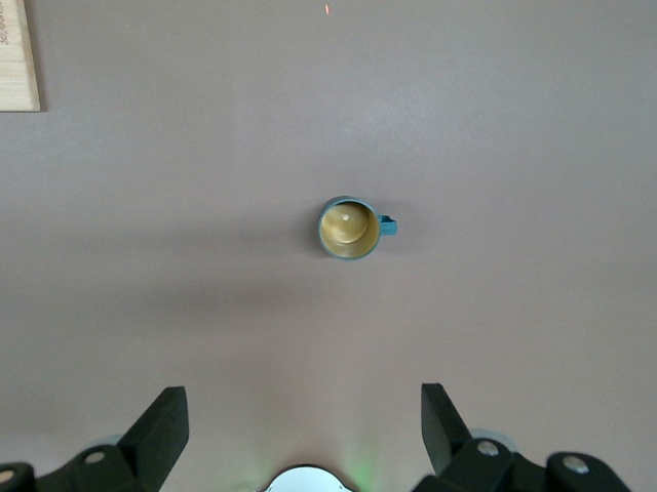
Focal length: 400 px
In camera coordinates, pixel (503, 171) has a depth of 23.7 inches.
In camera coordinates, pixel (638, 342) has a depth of 26.2 inches.
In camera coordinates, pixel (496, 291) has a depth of 25.3 inches.
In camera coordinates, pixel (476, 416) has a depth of 27.2 inches.
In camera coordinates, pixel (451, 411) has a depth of 4.9 inches.
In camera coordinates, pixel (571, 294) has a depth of 25.4 inches.
